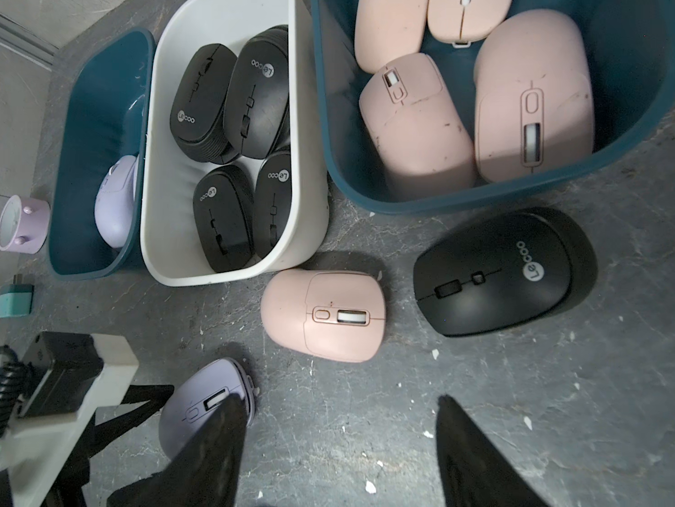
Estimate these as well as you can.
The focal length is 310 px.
State the lateral offset of the black mouse @ (x=503, y=273) with respect to the gripper tips.
A. right: 9 cm B. left: 9 cm
=> A. right: 9 cm
Is the gripper to the left of the pink mouse @ (x=324, y=315) in the image?
A. No B. Yes
=> A. No
If the hand keeps moving straight where it points, how far until the fingertips are level with the pink mouse @ (x=324, y=315)?
A. 10 cm B. 22 cm
=> A. 10 cm
